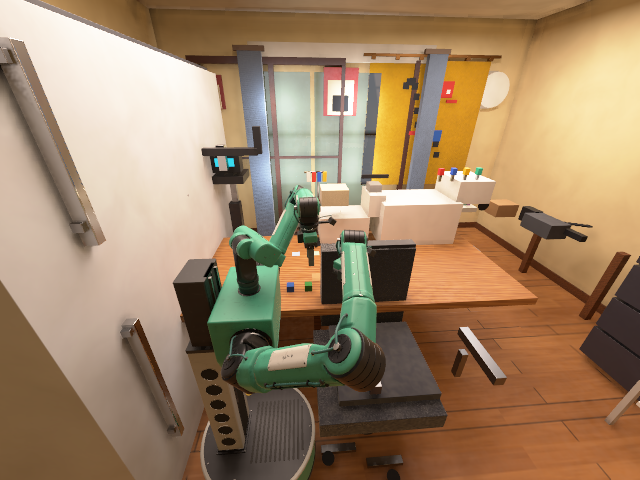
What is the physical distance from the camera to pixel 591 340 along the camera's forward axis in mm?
1981

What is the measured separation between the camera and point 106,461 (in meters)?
0.944

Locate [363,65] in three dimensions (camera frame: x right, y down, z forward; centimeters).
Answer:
(52.6, -211.0, 316.7)

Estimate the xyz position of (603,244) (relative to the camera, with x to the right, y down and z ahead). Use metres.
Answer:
(2.689, 0.043, 2.484)

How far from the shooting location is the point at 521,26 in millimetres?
3108

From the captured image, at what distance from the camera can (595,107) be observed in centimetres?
251.5

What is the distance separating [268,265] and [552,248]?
3542mm

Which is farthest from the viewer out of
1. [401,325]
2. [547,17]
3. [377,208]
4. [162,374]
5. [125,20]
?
[547,17]

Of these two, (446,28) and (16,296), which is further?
(446,28)

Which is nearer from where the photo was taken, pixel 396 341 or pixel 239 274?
pixel 239 274

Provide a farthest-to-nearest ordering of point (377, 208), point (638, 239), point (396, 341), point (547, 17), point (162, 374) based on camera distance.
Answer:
point (547, 17), point (638, 239), point (377, 208), point (396, 341), point (162, 374)

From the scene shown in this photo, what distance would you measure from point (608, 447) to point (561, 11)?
13.062ft

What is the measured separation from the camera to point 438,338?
2.240 meters

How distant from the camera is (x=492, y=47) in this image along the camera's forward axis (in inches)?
125.32

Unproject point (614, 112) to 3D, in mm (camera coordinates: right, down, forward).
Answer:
(2660, -1151, 2366)

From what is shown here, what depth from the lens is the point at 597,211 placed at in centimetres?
252.6

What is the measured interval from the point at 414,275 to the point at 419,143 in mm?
2369

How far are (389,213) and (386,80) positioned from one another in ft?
6.979

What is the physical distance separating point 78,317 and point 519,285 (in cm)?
218.9

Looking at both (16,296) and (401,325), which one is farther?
(401,325)

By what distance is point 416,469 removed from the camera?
1433 mm

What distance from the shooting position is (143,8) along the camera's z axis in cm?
269.2

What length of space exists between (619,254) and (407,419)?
2.423 metres
